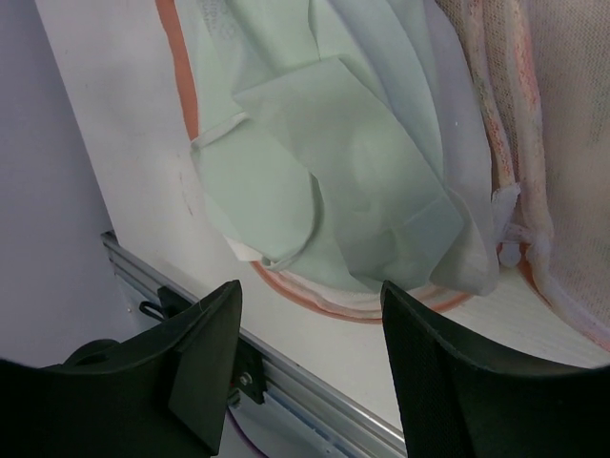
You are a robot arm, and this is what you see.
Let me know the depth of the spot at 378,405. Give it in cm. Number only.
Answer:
26.7
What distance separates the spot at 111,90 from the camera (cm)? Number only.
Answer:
38.1
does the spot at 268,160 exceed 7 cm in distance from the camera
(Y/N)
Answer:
Y
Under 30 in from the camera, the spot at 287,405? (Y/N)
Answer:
Y
